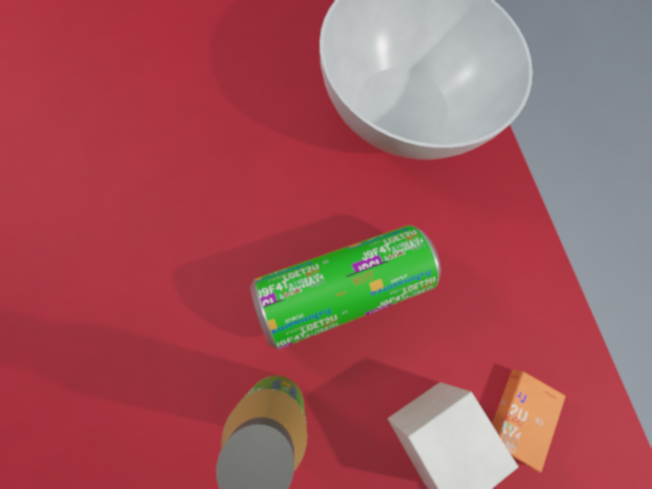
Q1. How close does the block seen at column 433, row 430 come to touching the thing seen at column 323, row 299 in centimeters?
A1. 6.9

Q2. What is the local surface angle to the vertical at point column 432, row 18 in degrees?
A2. 29

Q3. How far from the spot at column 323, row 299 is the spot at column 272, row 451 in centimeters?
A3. 10.5

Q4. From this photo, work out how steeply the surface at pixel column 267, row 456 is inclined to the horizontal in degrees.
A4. 0

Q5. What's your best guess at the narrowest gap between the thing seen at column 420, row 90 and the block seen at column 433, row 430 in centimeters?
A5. 16.7

